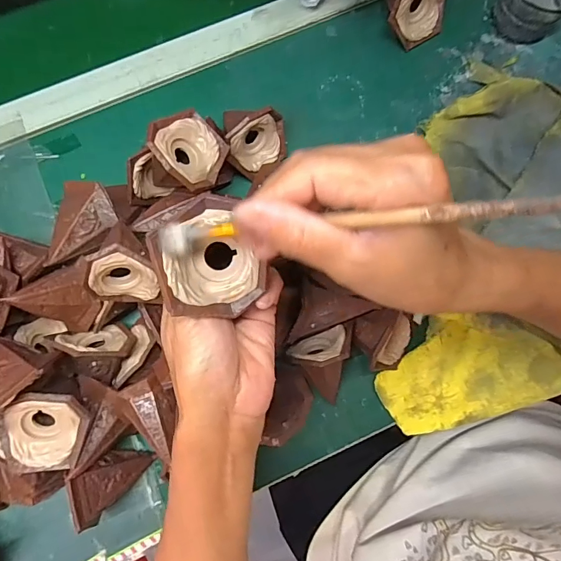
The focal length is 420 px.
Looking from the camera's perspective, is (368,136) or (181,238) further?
(368,136)

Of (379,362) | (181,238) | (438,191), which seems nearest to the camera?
(438,191)

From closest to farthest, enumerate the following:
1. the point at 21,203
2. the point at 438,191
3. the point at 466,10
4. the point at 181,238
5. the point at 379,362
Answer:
the point at 438,191 < the point at 181,238 < the point at 379,362 < the point at 21,203 < the point at 466,10

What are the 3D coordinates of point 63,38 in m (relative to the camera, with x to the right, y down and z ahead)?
(-0.232, -0.259, 0.432)

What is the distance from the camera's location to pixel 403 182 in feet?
0.52

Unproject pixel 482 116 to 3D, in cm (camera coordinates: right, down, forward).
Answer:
(20.5, -16.7, 42.0)

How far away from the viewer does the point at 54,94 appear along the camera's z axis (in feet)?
1.40

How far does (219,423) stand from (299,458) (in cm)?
17.1

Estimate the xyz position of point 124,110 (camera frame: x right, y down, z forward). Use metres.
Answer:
(-0.161, -0.176, 0.422)

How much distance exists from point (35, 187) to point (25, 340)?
0.16 m

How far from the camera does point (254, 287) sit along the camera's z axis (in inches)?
9.26

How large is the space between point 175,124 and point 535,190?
347 millimetres

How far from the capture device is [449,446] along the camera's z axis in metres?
0.44

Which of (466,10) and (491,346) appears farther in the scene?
(466,10)

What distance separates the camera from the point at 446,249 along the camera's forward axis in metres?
0.18

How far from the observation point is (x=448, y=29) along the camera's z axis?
1.471ft

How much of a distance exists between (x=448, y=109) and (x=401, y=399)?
0.935 ft

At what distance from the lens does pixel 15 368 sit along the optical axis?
11.61 inches

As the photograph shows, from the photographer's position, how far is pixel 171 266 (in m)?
0.22

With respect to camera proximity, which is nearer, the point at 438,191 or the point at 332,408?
the point at 438,191

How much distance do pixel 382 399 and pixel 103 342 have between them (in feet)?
0.83

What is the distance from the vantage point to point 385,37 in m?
0.44

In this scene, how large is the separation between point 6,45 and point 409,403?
0.54 metres
